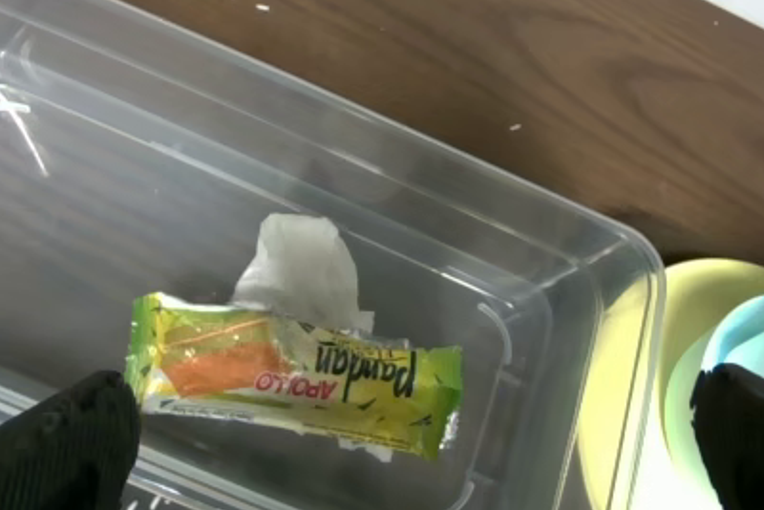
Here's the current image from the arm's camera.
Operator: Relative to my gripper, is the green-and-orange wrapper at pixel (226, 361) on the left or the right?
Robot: left
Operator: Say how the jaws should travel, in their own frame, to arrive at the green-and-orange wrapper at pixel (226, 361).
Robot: left 7.2 cm; down 9.7 cm; forward 11.6 cm
